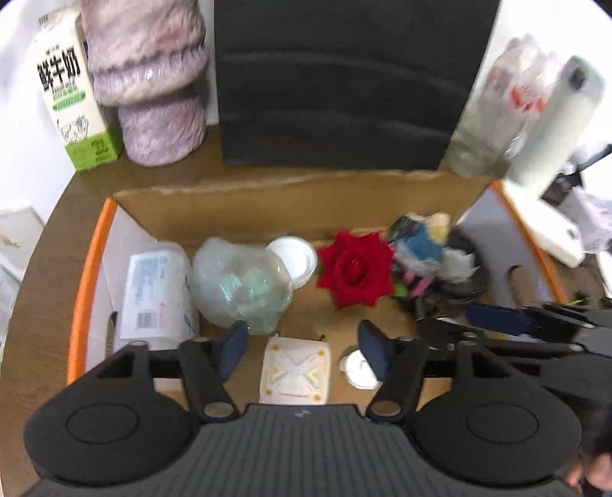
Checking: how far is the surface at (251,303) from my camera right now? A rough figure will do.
158 mm
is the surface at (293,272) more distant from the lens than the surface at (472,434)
yes
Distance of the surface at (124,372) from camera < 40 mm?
no
